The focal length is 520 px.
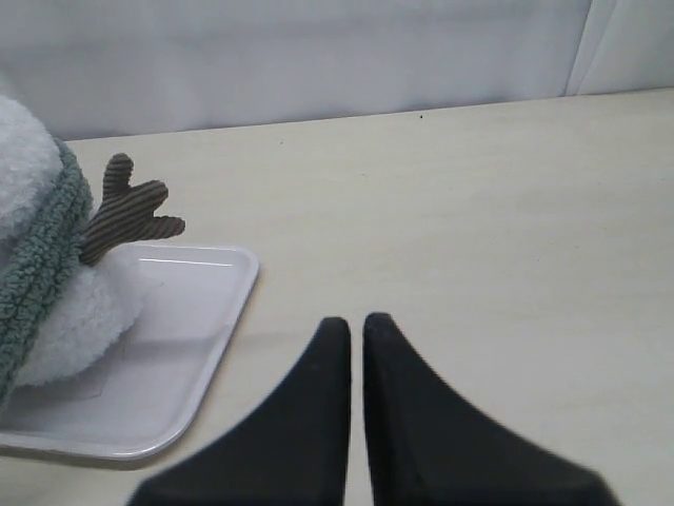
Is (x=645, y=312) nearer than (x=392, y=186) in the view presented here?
Yes

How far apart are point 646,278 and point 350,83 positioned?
0.417 meters

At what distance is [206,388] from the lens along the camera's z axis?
1.105 ft

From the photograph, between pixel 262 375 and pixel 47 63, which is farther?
pixel 47 63

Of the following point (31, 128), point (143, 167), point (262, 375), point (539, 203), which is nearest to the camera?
point (31, 128)

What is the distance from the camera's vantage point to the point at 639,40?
650 millimetres

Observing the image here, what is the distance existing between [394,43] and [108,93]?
0.364 m

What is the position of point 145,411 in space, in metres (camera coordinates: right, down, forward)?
(-0.119, 0.112, 0.326)

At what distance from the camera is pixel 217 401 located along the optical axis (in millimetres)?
330

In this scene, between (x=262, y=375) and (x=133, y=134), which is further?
(x=133, y=134)

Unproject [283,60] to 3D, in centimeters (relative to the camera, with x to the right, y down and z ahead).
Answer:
(-6.6, -21.4, 65.2)

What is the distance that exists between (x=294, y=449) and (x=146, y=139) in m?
0.668

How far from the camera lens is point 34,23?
23.96 inches

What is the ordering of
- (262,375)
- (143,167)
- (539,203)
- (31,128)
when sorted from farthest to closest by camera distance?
(143,167) → (539,203) → (262,375) → (31,128)

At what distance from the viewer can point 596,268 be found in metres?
0.413

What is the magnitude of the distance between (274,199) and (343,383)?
0.448 meters

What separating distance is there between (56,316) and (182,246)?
0.172 meters

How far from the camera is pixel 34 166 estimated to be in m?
0.285

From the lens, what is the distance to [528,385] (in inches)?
12.88

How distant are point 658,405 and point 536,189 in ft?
0.818

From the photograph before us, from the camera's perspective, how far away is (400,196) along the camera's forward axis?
517 millimetres

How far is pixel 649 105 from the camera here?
0.660 metres

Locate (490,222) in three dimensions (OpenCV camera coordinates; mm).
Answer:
(139, -8, 472)
